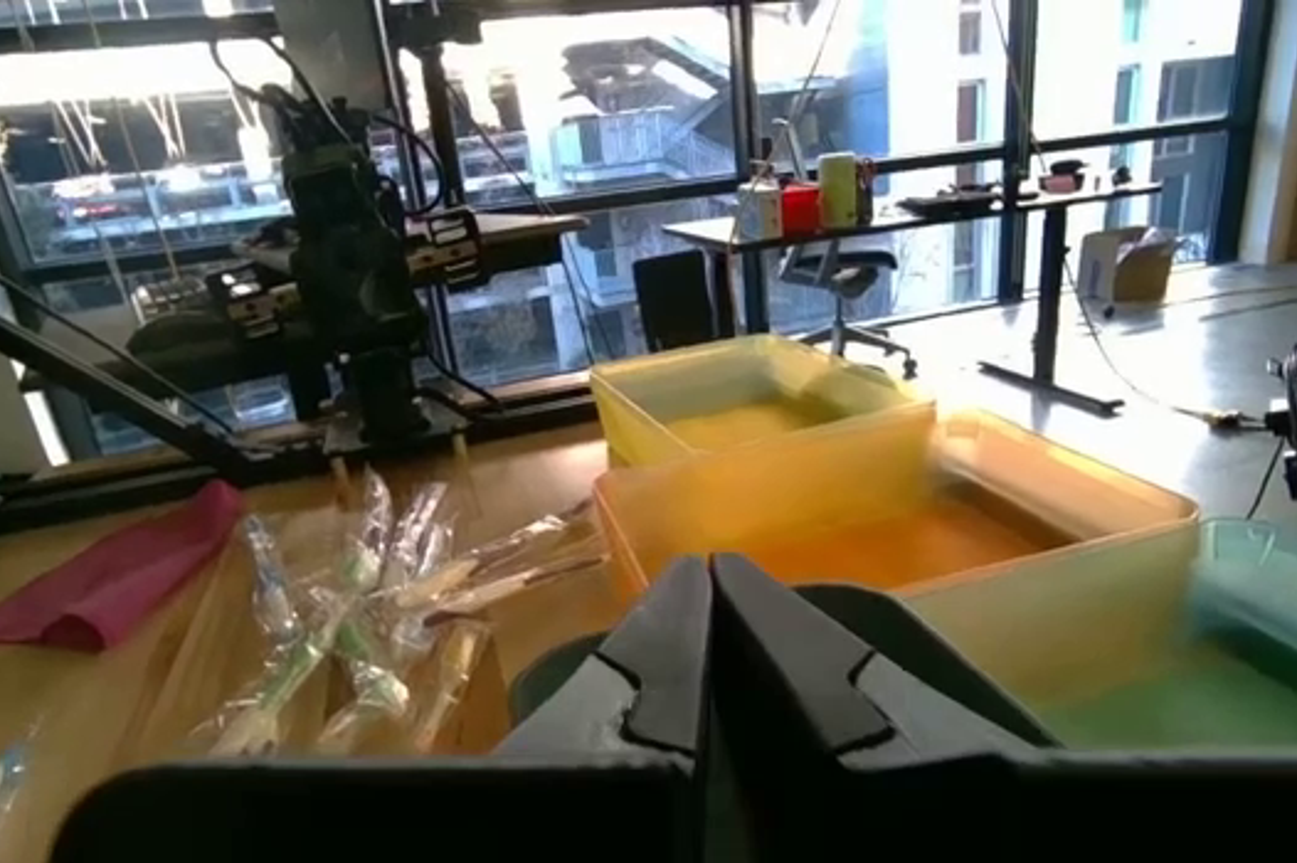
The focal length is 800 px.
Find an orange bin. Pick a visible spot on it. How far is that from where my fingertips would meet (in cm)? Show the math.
Where the fingertips would meet: at (720, 579), depth ≈ 10.9 cm
Orange bin: at (881, 506), depth ≈ 54.5 cm
Ahead = object depth - fingertip depth = 54.5 - 10.9 = 43.6 cm
Right of the fingertips ≈ 15.2 cm
Down from the fingertips ≈ 2.5 cm
Total distance = sqrt(ahead^2 + right^2 + down^2) = sqrt(43.6^2 + 15.2^2 + 2.5^2) = 46.2 cm
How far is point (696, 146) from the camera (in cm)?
372.0
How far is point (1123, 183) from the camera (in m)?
2.84
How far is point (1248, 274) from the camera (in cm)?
464.9
